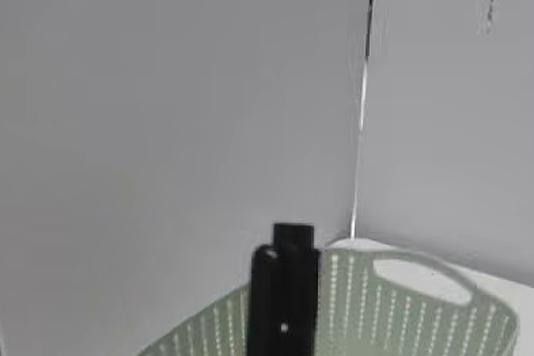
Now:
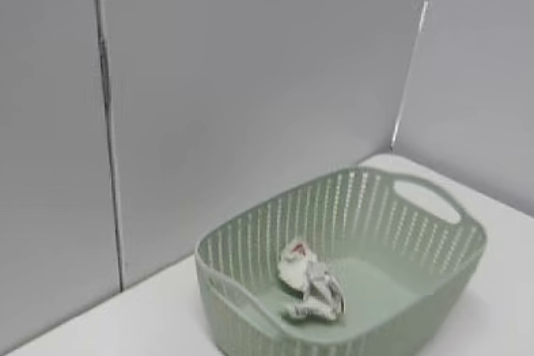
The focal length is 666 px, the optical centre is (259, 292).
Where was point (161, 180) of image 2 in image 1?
[60, 297]
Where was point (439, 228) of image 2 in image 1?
[445, 314]
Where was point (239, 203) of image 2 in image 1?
[178, 316]
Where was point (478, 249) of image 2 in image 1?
[511, 335]
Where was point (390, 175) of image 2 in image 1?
[367, 254]
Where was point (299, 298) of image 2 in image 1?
out of view
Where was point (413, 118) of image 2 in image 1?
[374, 194]
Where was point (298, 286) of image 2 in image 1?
out of view
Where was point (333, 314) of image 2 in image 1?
out of view
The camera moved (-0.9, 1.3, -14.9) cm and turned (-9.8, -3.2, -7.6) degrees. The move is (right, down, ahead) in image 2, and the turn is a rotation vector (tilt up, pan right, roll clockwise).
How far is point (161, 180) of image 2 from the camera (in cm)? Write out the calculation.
In image 1: (60, 297)
Lens distortion: small
With the camera's turn undone = (60, 297) rotated by (9.8, 3.2, 7.6) degrees = (106, 159)
Disparity in x = 106 - 161 = -55 px
Pixels from centre = 106 - 259 = -153 px
Depth = (focal length * move right - pixels from centre * move ahead) / disparity = (666 * (-0.9) - (-153) * (-14.9)) / (-55) = (-599.4 - 2279.7) / (-55) = -2879.1 / (-55) = 52.3 cm
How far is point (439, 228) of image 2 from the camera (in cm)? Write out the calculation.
In image 1: (445, 314)
Lens distortion: small
With the camera's turn undone = (445, 314) rotated by (9.8, 3.2, 7.6) degrees = (490, 227)
Disparity in x = 490 - 439 = 51 px
Pixels from centre = 490 - 259 = 231 px
Depth = (focal length * move right - pixels from centre * move ahead) / disparity = (666 * (-0.9) - 231 * (-14.9)) / 51 = (-599.4 - (-3441.9)) / 51 = 2842.5 / 51 = 55.7 cm
